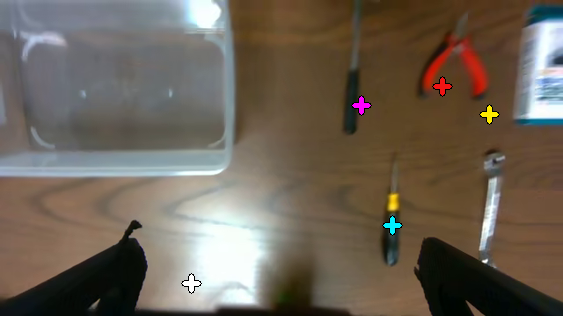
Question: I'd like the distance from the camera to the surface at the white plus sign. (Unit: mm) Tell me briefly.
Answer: Looks like 416 millimetres.

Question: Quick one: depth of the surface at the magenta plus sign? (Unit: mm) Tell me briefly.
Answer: Around 376 millimetres.

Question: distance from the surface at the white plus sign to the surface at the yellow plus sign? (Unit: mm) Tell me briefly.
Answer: That's roughly 474 millimetres.

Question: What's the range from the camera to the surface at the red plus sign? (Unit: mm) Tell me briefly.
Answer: About 370 millimetres.

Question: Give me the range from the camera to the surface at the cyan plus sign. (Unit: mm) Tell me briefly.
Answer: I'd estimate 381 millimetres.

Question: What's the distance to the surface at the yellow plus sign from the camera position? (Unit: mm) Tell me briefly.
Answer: It's about 373 millimetres away.

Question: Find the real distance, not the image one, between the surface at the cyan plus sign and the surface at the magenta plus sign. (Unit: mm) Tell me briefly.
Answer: Straight line: 165 millimetres.

